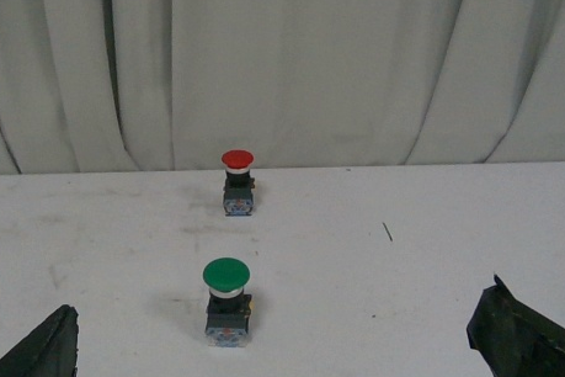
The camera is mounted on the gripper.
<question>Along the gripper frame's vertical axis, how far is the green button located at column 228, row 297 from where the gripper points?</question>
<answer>down by 19.4cm</answer>
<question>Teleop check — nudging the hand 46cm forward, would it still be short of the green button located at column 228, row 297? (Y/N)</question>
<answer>N</answer>
